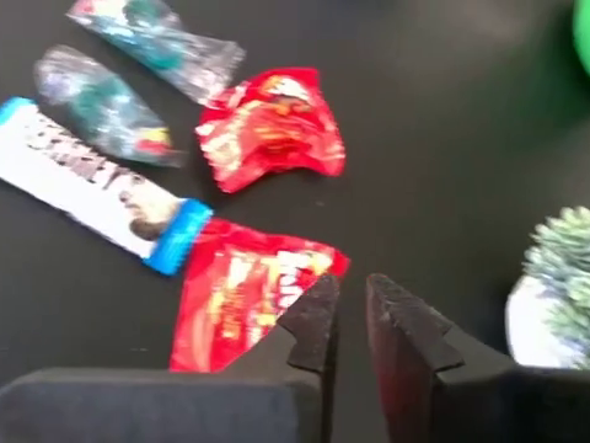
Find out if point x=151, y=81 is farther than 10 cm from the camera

yes

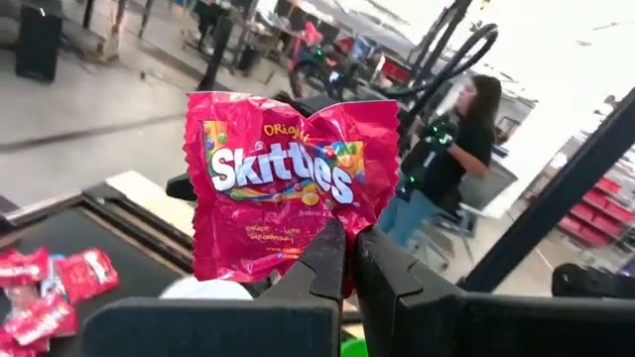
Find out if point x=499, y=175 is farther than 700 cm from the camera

no

